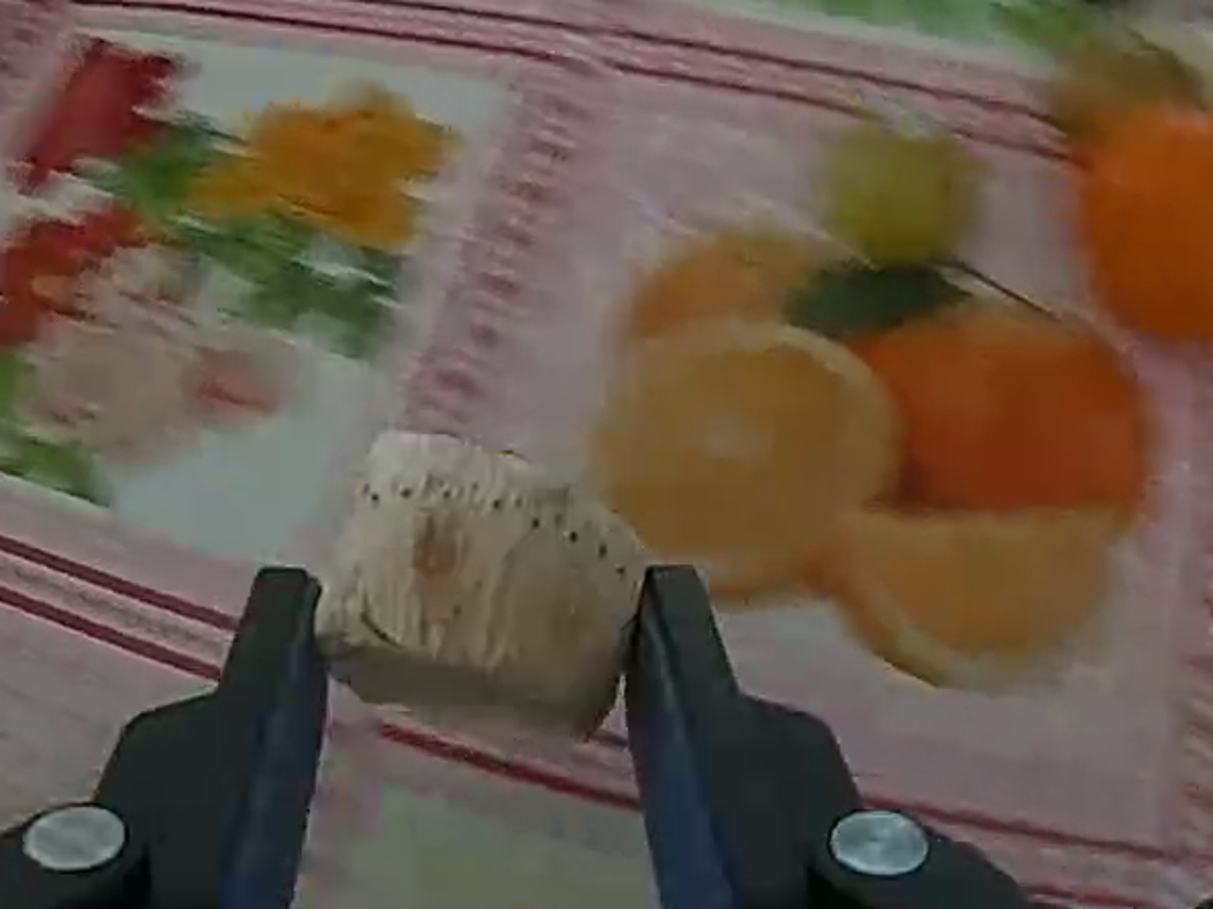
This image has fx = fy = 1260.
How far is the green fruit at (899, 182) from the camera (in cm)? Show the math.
True span ≈ 2.3 cm
Edges: (888, 266), (908, 123)
Span in pixels = √((908 − 888)² + (266 − 123)²) = 144 px
Depth = focal length × true span ÷ span in pixels = 1260 × 2.3 ÷ 144 = 20.1 cm
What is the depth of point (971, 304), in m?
0.190
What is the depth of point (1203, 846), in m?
0.139
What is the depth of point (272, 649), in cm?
10.3
